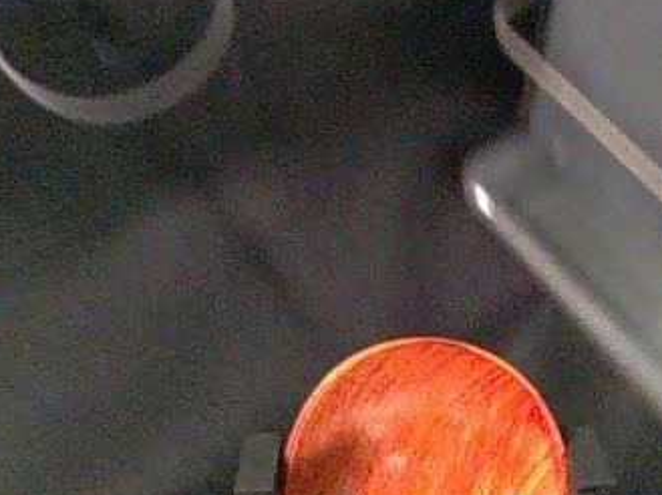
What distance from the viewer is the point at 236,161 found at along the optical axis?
295 mm

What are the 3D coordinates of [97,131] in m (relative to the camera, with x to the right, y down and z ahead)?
(-0.089, -0.045, 0.305)

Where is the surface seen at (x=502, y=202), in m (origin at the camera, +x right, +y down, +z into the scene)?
(0.058, -0.016, 0.266)

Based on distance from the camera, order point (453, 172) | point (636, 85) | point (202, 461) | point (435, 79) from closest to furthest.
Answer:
point (636, 85), point (202, 461), point (453, 172), point (435, 79)

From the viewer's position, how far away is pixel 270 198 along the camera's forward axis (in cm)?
28.7

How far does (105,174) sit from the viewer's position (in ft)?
0.967

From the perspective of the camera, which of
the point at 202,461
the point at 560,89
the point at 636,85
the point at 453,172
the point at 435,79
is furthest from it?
the point at 435,79

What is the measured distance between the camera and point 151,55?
0.324m

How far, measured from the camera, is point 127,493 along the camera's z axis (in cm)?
23.8

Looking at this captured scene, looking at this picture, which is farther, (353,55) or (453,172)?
(353,55)

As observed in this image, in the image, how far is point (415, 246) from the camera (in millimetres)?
274

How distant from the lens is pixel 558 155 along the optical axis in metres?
0.274

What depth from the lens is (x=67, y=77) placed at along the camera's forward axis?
320 millimetres

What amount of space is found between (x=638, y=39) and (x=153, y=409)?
175mm

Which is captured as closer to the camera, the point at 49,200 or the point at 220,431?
the point at 220,431

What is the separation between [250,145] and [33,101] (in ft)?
0.298

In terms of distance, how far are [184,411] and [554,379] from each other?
0.375 feet

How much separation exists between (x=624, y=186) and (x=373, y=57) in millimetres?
131

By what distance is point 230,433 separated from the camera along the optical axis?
246mm

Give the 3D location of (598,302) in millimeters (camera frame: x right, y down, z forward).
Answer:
(82, 17, 242)

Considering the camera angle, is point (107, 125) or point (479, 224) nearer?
point (479, 224)

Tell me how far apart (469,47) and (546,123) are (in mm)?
87
